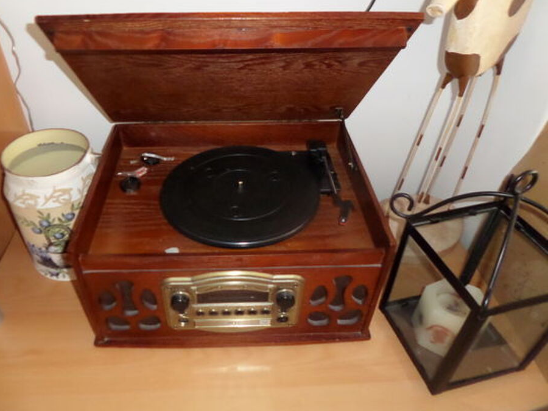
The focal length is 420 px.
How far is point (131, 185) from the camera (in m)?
0.764
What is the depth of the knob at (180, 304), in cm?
65.8
